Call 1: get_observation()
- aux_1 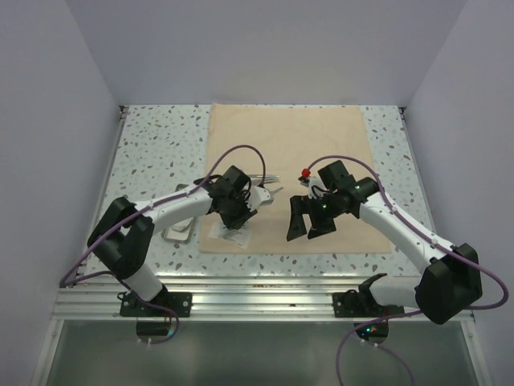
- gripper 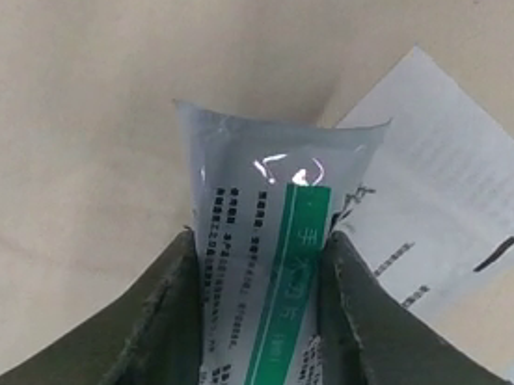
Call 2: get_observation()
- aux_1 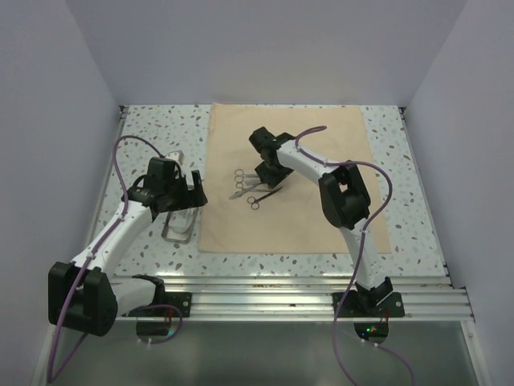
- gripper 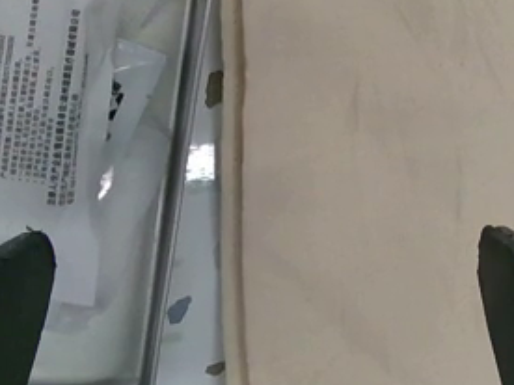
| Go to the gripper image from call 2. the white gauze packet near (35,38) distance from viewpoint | 20 centimeters. |
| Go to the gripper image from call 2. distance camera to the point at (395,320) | 28 centimeters. |
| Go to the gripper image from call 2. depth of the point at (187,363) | 27 centimeters. |
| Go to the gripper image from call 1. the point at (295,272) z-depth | 15 centimeters. |
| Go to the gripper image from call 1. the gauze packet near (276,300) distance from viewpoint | 15 centimeters. |
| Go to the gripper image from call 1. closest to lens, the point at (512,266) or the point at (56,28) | The point at (56,28). |
